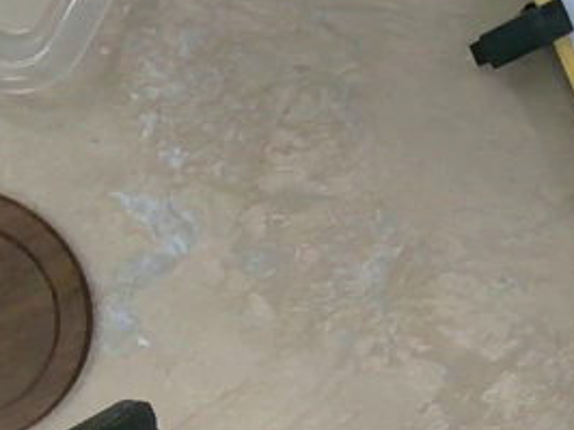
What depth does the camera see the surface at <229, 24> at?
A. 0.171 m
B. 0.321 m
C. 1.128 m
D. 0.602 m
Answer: B. 0.321 m
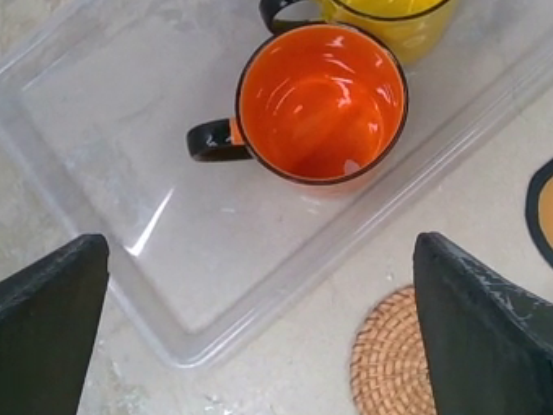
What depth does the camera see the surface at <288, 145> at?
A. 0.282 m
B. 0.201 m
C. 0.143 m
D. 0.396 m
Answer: D. 0.396 m
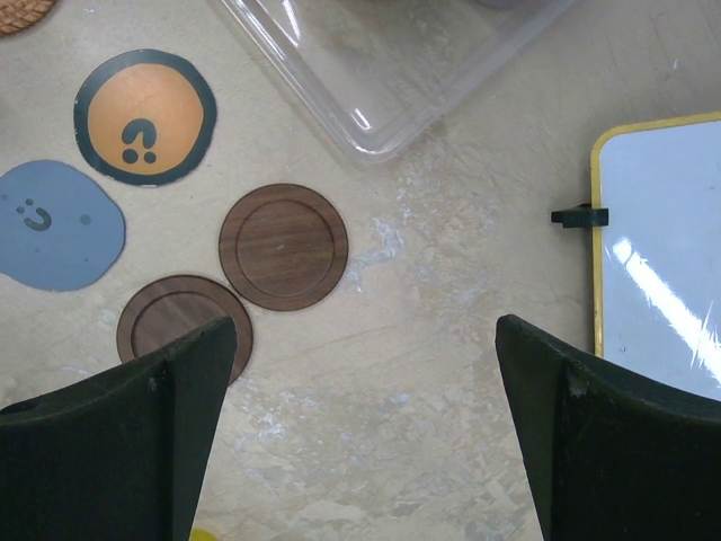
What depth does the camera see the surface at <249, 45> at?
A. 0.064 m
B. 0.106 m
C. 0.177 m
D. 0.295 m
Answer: D. 0.295 m
